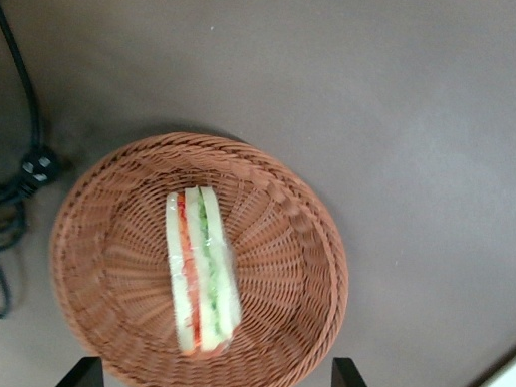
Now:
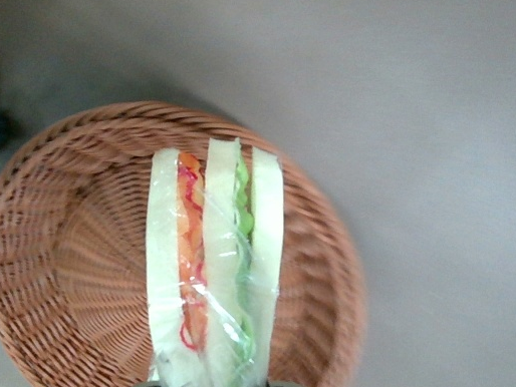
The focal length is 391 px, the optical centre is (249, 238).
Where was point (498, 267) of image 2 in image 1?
[443, 223]
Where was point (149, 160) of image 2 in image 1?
[173, 175]
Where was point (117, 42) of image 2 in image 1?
[140, 90]
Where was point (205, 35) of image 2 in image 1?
[206, 78]
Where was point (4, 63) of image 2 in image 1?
[53, 115]
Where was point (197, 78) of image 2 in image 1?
[203, 110]
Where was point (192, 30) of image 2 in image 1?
[196, 76]
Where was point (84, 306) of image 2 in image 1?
[130, 296]
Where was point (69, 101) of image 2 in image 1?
[106, 137]
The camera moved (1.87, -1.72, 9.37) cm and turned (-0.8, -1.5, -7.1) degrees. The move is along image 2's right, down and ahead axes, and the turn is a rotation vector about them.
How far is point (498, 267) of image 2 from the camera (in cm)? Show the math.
In image 1: (443, 223)
Lens distortion: small
Corrected for the turn = (443, 223) rotated by (0.8, 1.5, 7.1) degrees = (457, 242)
Shift in x = 457 - 498 = -41 px
Pixels from centre = 457 - 249 = 208 px
Depth = (focal length * move right - pixels from centre * move ahead) / shift = (391 * 1.87 - 208 * 9.37) / (-41) = (731.17 - 1948.96) / (-41) = -1217.79 / (-41) = 29.7 cm
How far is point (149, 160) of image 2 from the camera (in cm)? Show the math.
In image 1: (173, 175)
Lens distortion: small
Corrected for the turn = (173, 175) rotated by (0.8, 1.5, 7.1) degrees = (192, 161)
Shift in x = 192 - 149 = 43 px
Pixels from centre = 192 - 249 = -57 px
Depth = (focal length * move right - pixels from centre * move ahead) / shift = (391 * 1.87 - (-57) * 9.37) / 43 = (731.17 - (-534.09)) / 43 = 1265.26 / 43 = 29.4 cm
